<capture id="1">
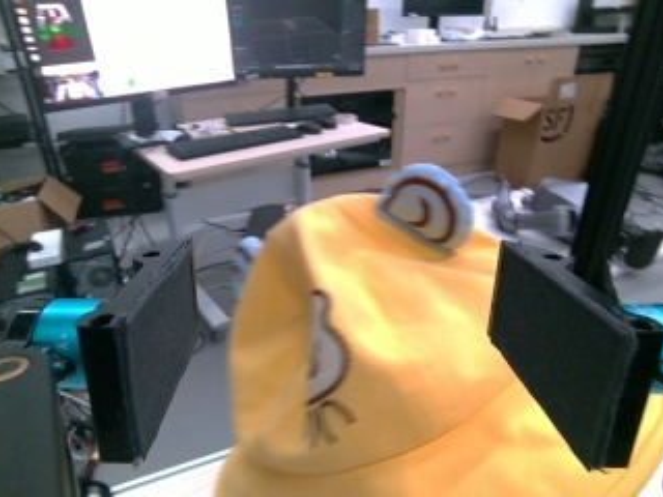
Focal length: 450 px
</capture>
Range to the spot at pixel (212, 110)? 228 cm.
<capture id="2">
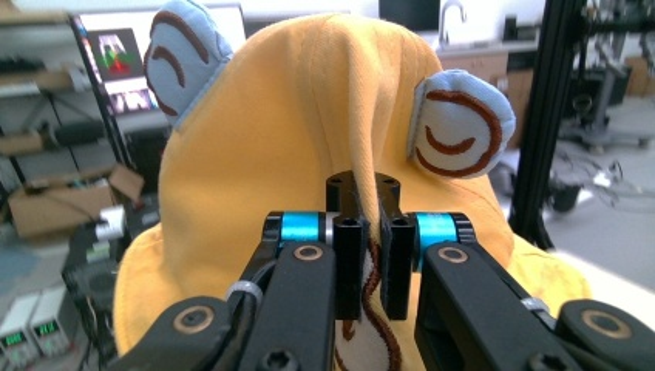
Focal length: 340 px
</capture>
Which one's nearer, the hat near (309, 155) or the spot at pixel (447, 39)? The hat near (309, 155).
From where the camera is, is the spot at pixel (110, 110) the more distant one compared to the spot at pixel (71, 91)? Nope.
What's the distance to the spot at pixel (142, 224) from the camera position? 142 cm.
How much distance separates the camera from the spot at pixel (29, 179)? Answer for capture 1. 232 cm.
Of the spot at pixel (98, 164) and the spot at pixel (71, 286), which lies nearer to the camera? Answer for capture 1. The spot at pixel (71, 286).
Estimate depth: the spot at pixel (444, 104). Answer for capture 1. 285 cm.
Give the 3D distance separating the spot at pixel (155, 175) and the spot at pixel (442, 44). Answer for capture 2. 277 cm.
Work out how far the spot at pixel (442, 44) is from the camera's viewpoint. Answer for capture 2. 317 cm.
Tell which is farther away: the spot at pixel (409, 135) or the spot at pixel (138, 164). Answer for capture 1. The spot at pixel (409, 135).
